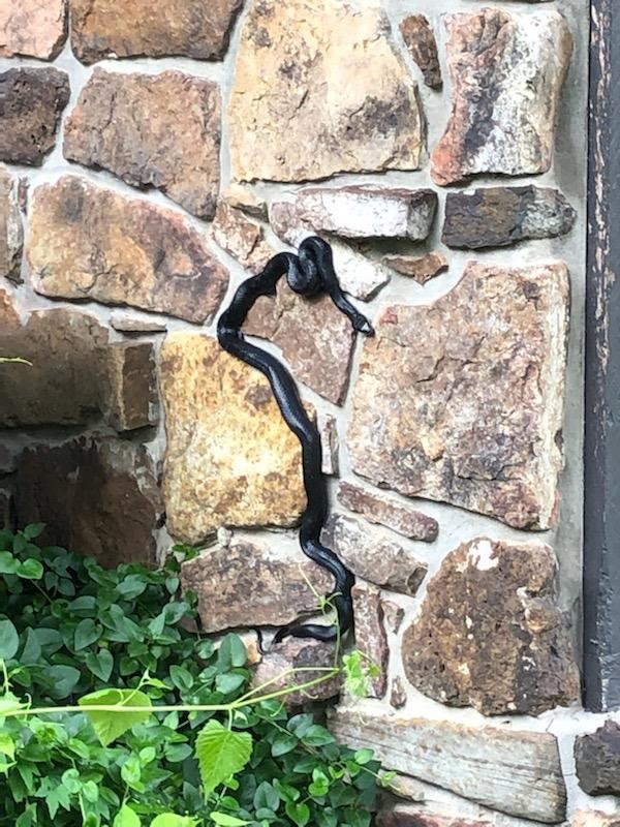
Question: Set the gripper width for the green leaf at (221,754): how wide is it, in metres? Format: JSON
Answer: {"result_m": 0.09}

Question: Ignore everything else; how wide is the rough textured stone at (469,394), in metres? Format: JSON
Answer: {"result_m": 0.48}

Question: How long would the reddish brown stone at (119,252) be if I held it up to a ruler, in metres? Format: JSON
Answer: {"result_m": 0.47}

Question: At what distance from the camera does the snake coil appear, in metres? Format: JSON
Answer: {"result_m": 3.44}

